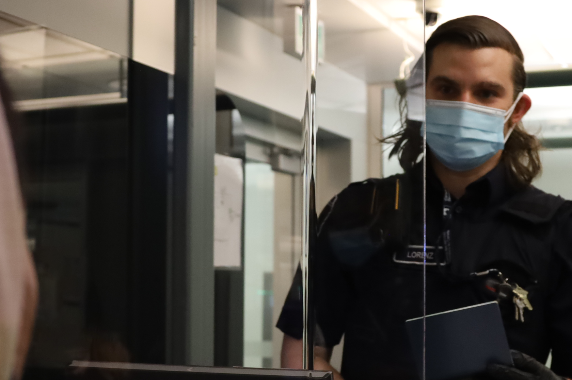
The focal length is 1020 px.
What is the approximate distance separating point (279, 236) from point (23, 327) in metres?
1.73

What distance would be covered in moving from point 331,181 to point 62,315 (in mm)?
1351

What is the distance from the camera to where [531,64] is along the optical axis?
19.3 feet

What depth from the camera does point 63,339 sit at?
2.32m

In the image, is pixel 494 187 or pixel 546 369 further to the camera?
pixel 494 187

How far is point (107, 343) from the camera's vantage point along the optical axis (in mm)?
2396

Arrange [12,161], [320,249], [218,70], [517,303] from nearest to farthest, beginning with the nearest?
[12,161] < [320,249] < [517,303] < [218,70]

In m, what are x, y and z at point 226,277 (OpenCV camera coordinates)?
(-0.16, 0.23, 2.66)

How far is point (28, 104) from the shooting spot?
2.71 meters

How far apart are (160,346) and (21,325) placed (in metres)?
2.51

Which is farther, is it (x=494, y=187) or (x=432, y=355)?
(x=494, y=187)

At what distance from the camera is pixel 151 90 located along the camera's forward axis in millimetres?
3376

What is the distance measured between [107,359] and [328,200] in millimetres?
636

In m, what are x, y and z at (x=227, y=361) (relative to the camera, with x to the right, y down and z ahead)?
(-0.14, 0.42, 2.46)

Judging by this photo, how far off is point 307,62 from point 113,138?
183 cm

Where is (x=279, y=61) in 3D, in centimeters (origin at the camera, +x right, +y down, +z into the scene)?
(-2, -29, 233)

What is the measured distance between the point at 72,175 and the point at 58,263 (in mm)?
408

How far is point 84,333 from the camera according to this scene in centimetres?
264

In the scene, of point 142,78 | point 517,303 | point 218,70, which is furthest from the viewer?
point 142,78

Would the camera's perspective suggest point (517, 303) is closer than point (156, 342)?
Yes

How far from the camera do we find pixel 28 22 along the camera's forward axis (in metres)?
3.02

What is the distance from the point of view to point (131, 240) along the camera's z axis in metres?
3.37

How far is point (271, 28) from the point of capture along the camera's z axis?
8.26 feet
